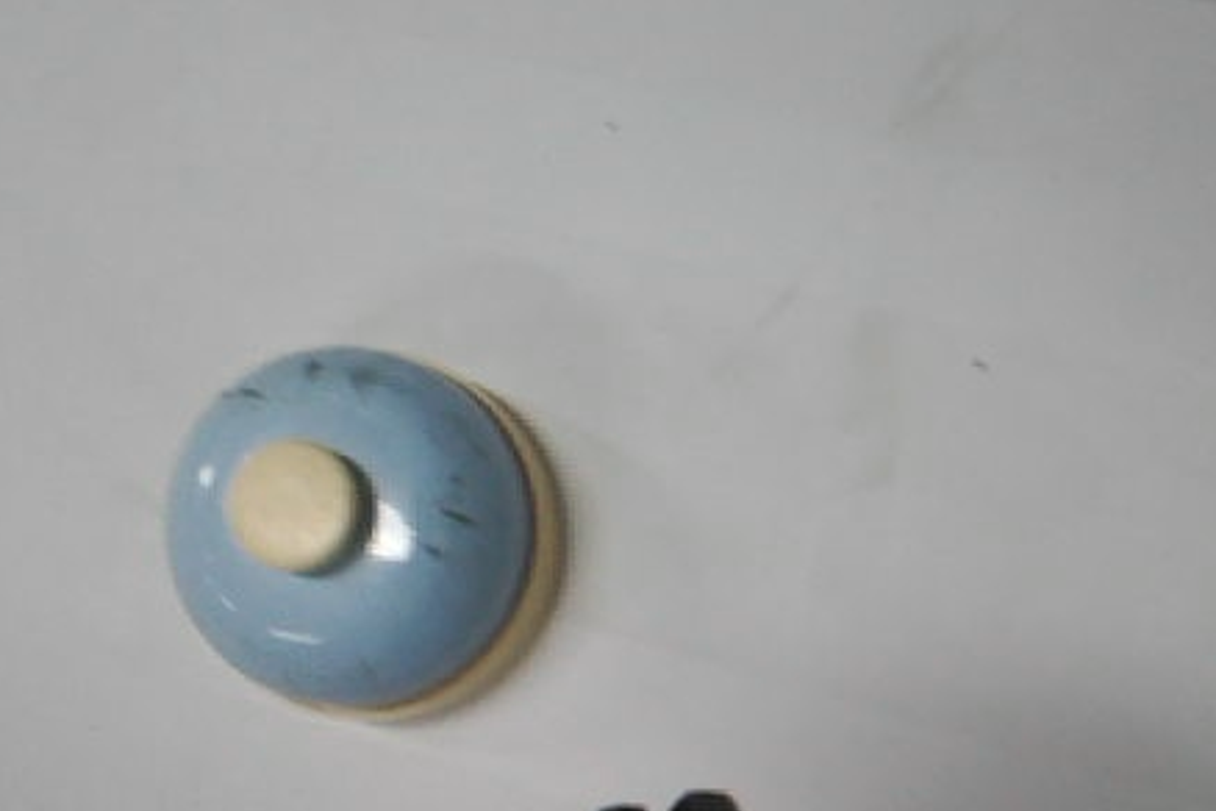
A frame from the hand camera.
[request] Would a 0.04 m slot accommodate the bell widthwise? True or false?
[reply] false
